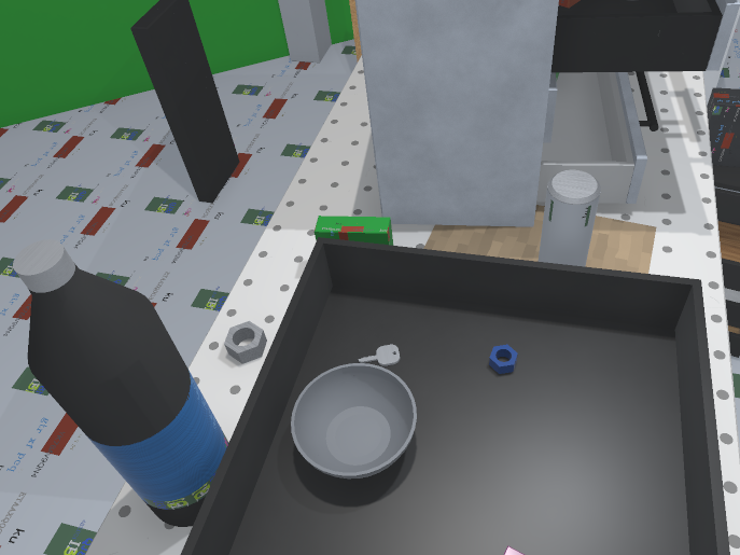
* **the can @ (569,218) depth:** 65 cm
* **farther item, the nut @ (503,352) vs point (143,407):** the nut @ (503,352)
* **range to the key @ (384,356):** 69 cm
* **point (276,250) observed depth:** 83 cm
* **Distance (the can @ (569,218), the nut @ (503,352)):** 15 cm
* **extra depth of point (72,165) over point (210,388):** 190 cm
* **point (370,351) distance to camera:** 70 cm
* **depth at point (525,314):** 71 cm
